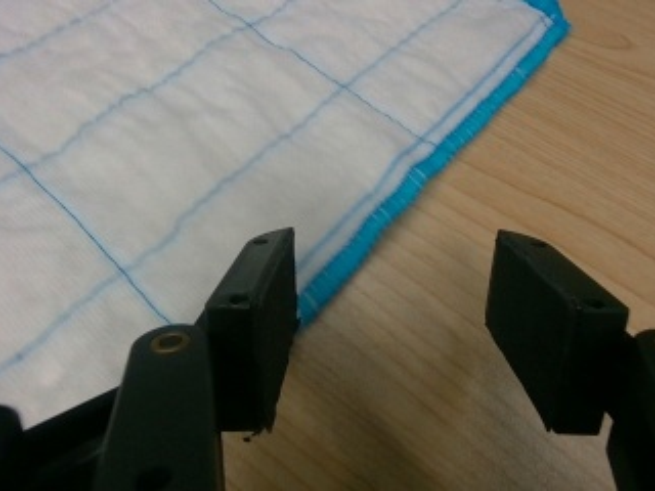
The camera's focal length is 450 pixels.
| viewer distance to the spot at pixel [389, 275] (cm) | 12.3 |
| viewer distance to the cloth seen at [123, 134] (cm) | 14.1 |
| viewer distance to the spot at pixel [76, 275] (cm) | 12.0 |
